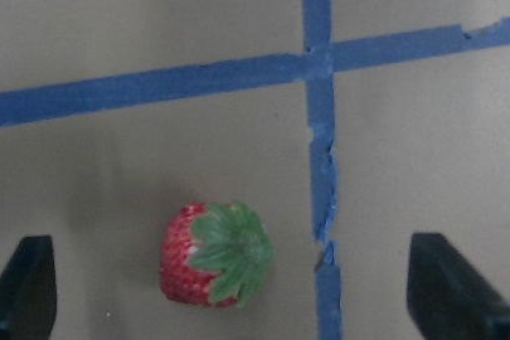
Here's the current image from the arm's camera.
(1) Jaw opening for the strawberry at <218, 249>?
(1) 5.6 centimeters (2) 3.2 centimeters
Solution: (2) 3.2 centimeters
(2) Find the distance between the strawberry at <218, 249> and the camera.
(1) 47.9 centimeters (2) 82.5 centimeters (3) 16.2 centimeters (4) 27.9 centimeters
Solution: (3) 16.2 centimeters
